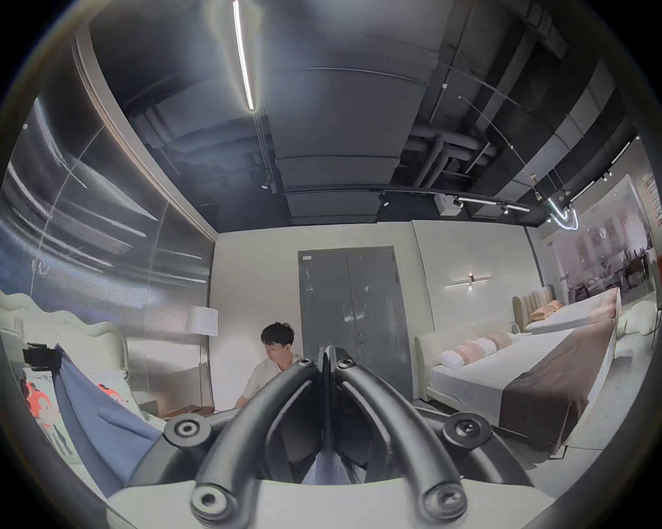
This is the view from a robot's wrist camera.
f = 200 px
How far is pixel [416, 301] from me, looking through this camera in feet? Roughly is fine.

Approximately 9 feet.

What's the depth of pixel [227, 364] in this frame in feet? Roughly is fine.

Depth: 7 feet.

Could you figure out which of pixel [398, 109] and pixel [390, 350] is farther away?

Farther: pixel [390, 350]

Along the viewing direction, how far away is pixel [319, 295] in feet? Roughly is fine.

About 9 feet from the camera.

